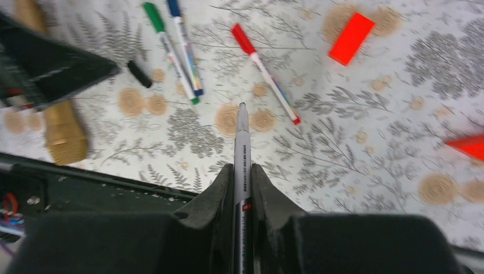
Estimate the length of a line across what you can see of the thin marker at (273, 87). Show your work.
True size ≈ 13.9 cm
Edges: (234, 26), (297, 124)
Size in the image = sqrt((297 - 234)^2 + (124 - 26)^2) = 117 px
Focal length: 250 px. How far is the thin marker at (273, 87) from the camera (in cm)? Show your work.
Depth = focal length * true size / size in the image = 250 * 13.9 / 117 = 29.7 cm
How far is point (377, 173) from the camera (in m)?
0.30
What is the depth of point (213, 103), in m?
0.32
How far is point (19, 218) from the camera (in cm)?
42.3
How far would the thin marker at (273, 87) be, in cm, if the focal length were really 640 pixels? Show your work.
Depth = focal length * true size / size in the image = 640 * 13.9 / 117 = 76.0 cm
